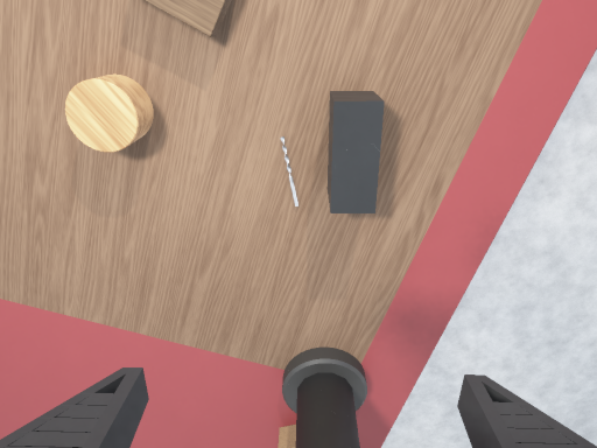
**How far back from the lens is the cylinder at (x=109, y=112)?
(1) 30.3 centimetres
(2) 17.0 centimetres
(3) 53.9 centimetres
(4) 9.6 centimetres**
(1)

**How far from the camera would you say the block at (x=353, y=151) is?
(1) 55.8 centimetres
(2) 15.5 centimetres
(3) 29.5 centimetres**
(3)

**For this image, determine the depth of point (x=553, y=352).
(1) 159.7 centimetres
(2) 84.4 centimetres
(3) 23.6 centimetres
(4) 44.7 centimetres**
(1)

